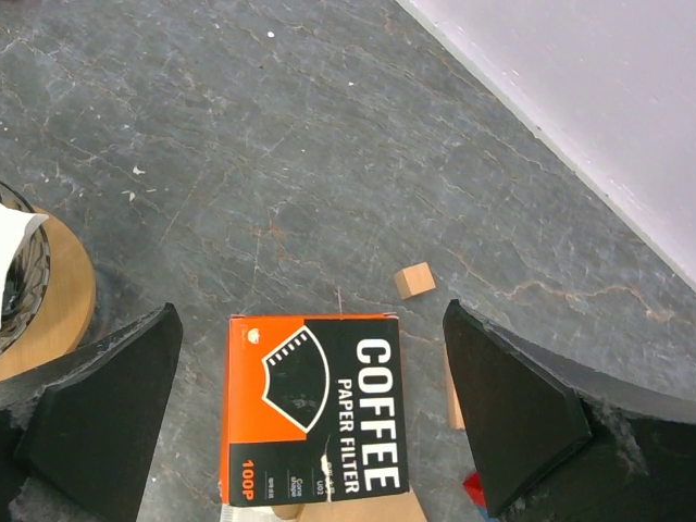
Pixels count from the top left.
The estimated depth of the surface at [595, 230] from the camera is fifty-two centimetres.
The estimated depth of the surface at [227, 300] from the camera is forty centimetres.
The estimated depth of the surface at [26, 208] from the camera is twenty-three centimetres.
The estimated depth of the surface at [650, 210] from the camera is fifty-three centimetres.
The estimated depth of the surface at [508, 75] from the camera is fifty-three centimetres.
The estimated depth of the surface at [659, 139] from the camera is forty-eight centimetres.
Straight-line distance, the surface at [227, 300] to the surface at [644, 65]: forty-three centimetres.
